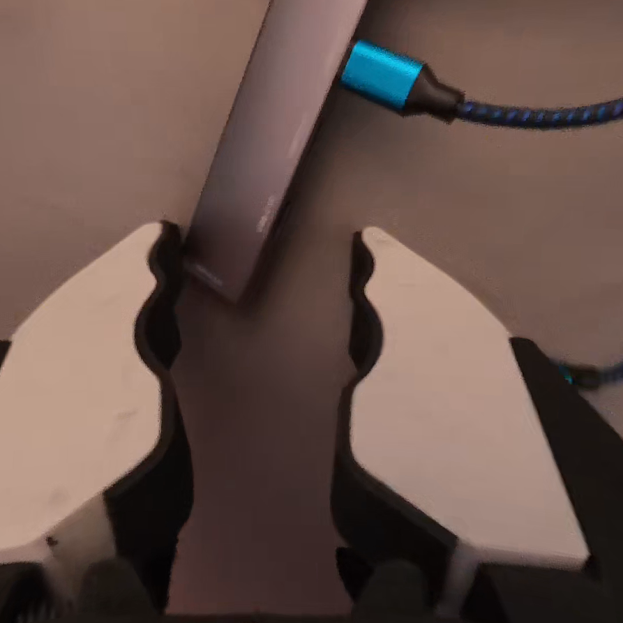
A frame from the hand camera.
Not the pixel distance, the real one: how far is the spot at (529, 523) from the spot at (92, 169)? 0.119 metres
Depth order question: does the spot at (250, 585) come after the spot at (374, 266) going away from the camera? yes
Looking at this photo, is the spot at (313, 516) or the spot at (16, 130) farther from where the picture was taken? the spot at (313, 516)
